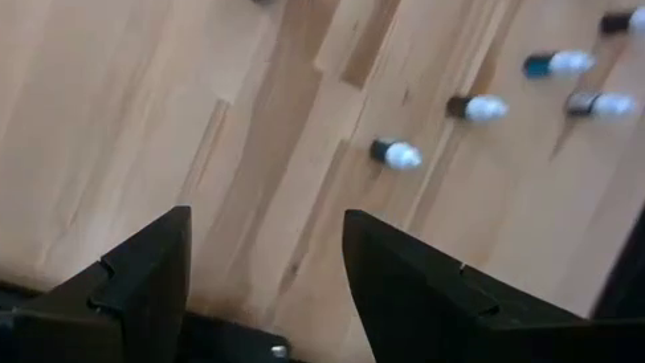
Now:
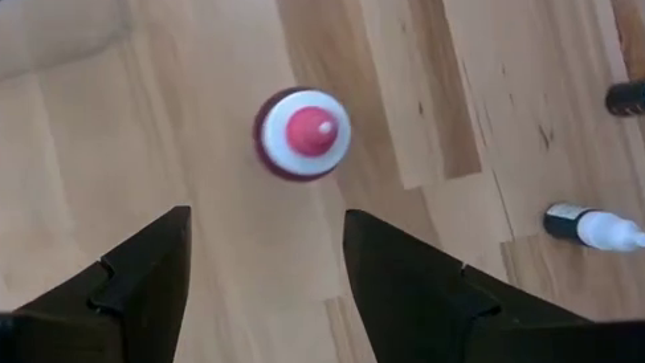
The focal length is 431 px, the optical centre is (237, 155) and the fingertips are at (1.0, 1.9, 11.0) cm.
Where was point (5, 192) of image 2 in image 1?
out of view
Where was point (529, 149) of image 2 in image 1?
[393, 97]
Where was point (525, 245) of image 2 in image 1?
[353, 153]
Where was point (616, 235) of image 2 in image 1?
[404, 156]
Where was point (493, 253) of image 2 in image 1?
[333, 143]
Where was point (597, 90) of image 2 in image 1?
[448, 91]
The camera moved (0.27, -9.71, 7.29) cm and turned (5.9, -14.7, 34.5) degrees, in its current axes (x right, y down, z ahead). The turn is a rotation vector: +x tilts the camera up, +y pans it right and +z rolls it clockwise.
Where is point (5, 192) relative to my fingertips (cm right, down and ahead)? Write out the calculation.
Same point in image 1: out of view, so can't triangulate
Estimated depth ~ 23.3 cm
Right of the camera ~ -12.7 cm
Down from the camera ~ 2.0 cm
From the fingertips = (right, down, depth) - fingertips = (-12.7, 2.0, 23.3) - (1.0, 1.9, 11.0) = (-13.7, 0.1, 12.3) cm
Between the fingers? no
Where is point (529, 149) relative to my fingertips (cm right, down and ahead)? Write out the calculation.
Same point in image 1: (393, 97)
Lens distortion: small
Without the rotation = (393, 97) rotated by (-5.9, 14.7, -34.5) degrees = (465, 15)
Shift in y = 15 - 149 = -134 px
Pixels from centre = 15 - 155 = -140 px
Depth = (focal length * move down - pixels from centre * move ahead) / shift = (431 * (-9.71) - (-140) * 7.29) / (-134) = (-4185.01 - (-1020.6)) / (-134) = -3164.41 / (-134) = 23.6 cm
Right of the camera ~ 16.1 cm
Down from the camera ~ -0.4 cm
From the fingertips = (right, down, depth) - fingertips = (16.1, -0.4, 23.6) - (1.0, 1.9, 11.0) = (15.1, -2.3, 12.6) cm
Between the fingers? no
